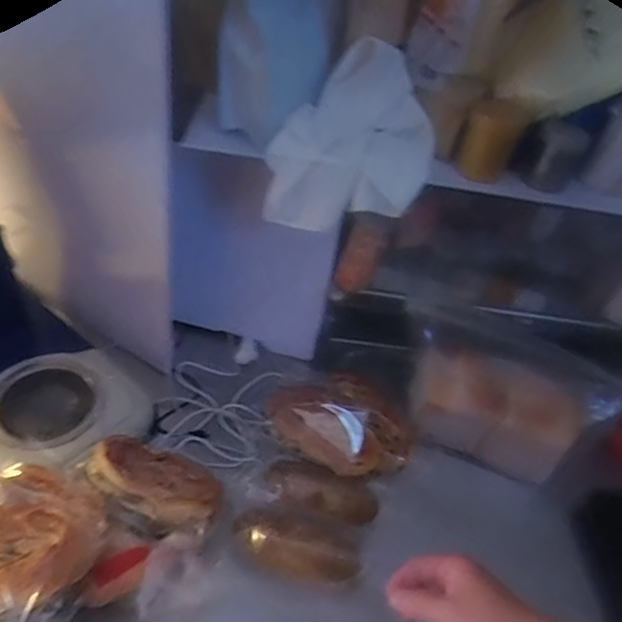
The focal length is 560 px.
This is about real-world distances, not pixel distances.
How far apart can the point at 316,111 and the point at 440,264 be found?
0.293 m

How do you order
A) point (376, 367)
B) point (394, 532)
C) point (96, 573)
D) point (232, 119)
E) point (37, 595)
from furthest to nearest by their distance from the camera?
1. point (376, 367)
2. point (394, 532)
3. point (232, 119)
4. point (96, 573)
5. point (37, 595)

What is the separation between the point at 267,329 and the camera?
35.40 inches

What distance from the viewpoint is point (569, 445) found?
728mm

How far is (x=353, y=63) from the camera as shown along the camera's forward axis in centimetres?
63.8

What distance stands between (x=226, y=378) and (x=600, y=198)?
0.557m

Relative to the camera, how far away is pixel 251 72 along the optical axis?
0.612 meters

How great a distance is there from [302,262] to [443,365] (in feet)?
0.813

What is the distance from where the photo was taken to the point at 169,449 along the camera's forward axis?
738 millimetres

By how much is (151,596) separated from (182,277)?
447mm

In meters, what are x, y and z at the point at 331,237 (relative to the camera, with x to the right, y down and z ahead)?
(0.029, -0.102, 0.781)

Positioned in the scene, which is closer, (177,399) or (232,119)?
(232,119)

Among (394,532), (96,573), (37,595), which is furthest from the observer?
(394,532)

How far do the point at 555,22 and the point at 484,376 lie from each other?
47.5cm

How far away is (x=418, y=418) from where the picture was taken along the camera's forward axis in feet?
2.625

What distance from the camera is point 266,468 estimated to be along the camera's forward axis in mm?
734

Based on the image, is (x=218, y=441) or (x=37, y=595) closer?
(x=37, y=595)

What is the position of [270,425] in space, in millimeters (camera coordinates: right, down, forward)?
(-57, 161, 792)

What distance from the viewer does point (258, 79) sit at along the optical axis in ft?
2.008

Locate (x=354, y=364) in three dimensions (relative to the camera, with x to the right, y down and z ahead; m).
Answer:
(0.073, 0.089, 0.941)

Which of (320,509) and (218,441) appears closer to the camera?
(320,509)

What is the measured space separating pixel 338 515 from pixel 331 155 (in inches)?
16.75

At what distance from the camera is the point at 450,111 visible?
68.1 cm
